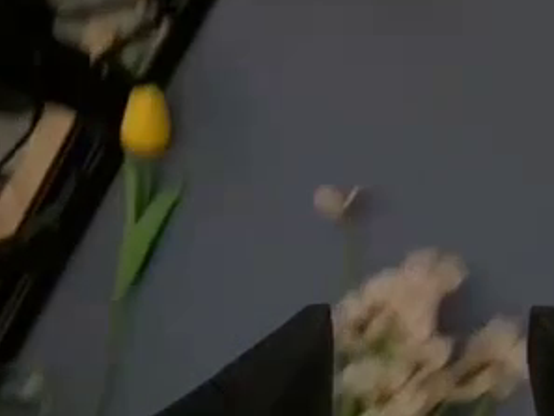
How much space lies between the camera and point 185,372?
421 millimetres

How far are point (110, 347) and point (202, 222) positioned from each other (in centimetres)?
13.3

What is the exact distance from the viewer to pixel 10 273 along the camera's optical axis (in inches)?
21.84

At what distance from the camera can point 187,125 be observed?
0.482m

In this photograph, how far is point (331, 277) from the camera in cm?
34.6

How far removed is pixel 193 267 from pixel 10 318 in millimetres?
244

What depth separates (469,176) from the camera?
294 millimetres

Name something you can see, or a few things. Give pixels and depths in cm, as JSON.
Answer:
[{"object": "white sprig", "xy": [409, 381], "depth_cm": 25.4}]

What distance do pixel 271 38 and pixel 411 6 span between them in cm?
11.7

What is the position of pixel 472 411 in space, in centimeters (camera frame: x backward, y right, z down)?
(-26.3, 8.9, 9.2)

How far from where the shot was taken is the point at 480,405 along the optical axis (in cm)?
26.1

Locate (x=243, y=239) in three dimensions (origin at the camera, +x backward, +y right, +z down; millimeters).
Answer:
(-407, -20, 21)

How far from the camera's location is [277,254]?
382 millimetres

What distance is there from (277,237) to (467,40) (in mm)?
164

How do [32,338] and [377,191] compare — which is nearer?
[377,191]

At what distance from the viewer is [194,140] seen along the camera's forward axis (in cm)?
47.1

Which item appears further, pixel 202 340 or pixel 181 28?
pixel 181 28

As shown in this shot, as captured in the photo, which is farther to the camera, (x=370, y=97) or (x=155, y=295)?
(x=155, y=295)
